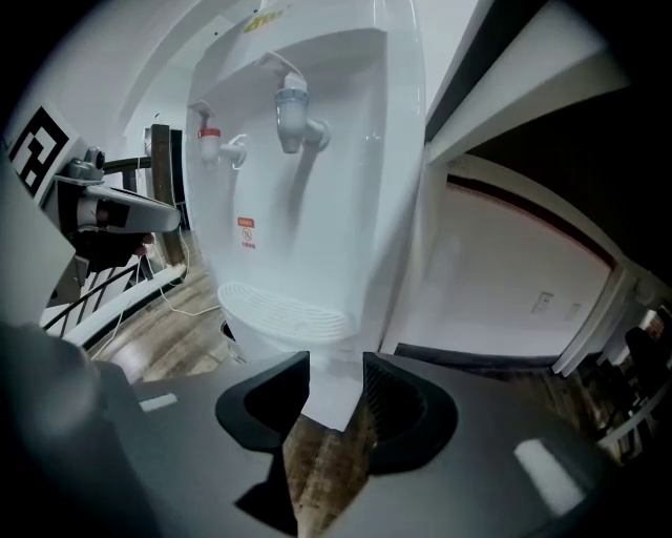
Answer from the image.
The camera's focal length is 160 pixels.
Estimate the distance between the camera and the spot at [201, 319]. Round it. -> 69 centimetres
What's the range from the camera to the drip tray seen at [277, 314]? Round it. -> 19 centimetres
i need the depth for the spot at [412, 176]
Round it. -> 9 centimetres
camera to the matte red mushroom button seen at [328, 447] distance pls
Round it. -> not visible
